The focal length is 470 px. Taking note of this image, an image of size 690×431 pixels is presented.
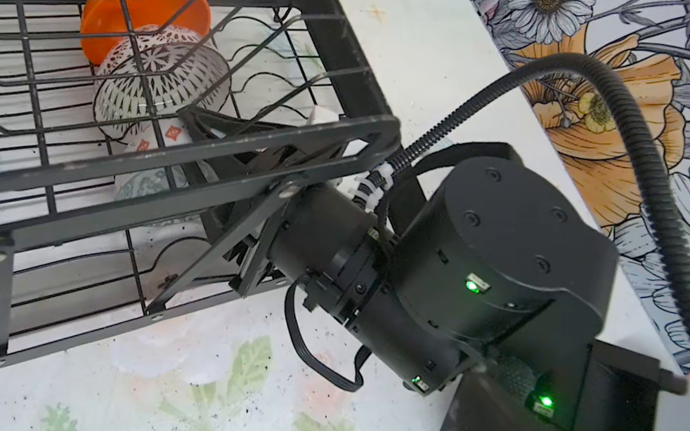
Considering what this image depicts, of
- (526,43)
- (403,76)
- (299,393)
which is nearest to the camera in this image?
(299,393)

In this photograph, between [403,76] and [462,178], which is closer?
[462,178]

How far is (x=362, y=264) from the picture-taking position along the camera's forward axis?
26.1 cm

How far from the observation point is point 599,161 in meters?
0.76

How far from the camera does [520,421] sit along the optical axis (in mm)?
97

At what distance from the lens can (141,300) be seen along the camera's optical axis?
334 millimetres

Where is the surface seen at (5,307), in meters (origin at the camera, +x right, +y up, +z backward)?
(-0.130, -0.035, -0.165)

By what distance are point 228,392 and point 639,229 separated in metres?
0.61

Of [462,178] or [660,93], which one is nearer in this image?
[462,178]

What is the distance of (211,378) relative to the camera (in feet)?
1.21

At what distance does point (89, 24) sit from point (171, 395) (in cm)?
27.4

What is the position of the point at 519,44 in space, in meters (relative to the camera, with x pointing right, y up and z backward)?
(0.266, 0.259, -0.810)

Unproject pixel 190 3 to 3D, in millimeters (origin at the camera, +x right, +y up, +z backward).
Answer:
(-122, 157, -344)

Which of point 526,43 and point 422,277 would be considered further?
point 526,43

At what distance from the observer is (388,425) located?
1.450 feet

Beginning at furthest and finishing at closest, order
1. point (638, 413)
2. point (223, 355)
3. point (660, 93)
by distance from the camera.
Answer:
point (660, 93)
point (223, 355)
point (638, 413)

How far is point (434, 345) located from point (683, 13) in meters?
0.61

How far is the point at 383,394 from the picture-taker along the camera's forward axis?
44.9 cm

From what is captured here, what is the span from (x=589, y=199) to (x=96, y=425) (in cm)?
70.8

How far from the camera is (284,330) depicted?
0.42 meters

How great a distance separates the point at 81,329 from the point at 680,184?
0.71 m

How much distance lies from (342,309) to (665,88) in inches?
24.01

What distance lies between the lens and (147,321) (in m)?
0.35
